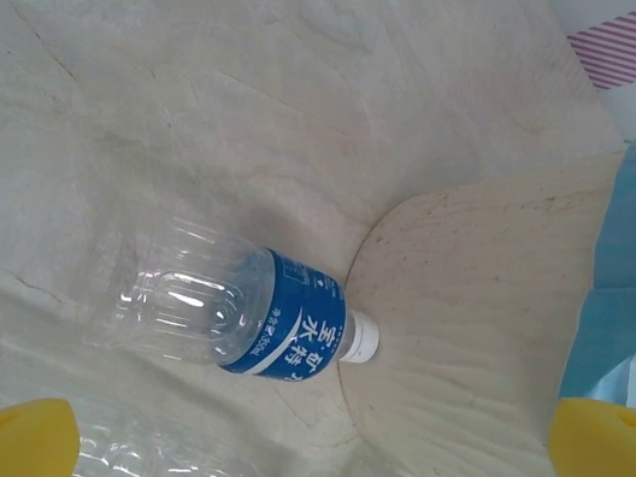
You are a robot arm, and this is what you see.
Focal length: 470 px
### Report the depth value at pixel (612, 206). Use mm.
Approximately 192 millimeters.

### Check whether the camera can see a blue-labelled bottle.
Yep.

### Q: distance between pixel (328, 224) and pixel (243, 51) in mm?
Approximately 120 millimeters.

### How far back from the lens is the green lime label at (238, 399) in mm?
I don't see a green lime label.

